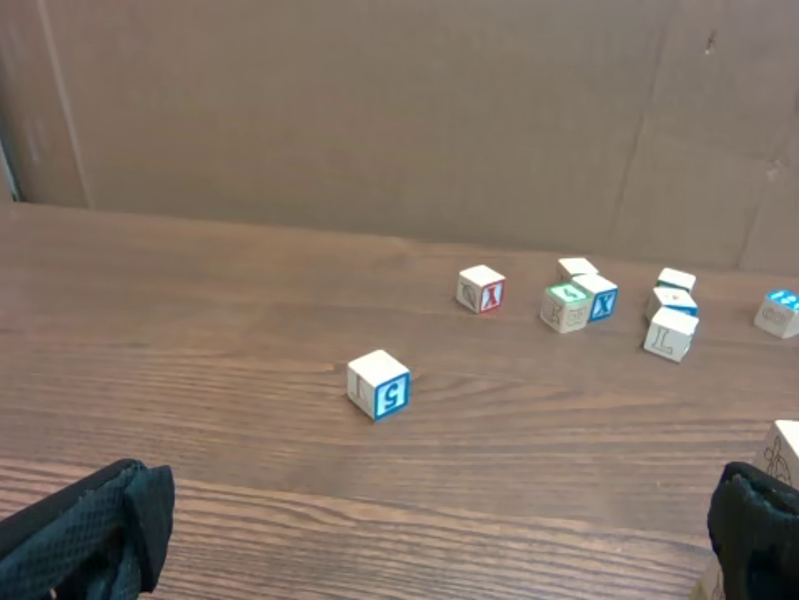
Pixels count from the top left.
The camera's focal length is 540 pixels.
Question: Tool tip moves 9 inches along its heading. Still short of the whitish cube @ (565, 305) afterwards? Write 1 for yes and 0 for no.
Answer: 1

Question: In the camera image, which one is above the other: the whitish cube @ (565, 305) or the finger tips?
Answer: The whitish cube @ (565, 305).

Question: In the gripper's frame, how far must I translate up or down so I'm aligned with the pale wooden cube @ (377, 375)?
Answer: Down by 4.9 inches.

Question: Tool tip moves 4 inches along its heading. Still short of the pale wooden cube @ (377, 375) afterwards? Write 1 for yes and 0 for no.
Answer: 1

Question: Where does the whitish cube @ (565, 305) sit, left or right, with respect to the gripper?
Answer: Right.

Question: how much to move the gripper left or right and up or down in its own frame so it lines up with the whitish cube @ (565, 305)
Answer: Right by 4.7 inches, down by 5.1 inches.

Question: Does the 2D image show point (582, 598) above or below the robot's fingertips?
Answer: Below.

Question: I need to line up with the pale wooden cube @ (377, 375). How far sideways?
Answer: Left by 1.1 inches.

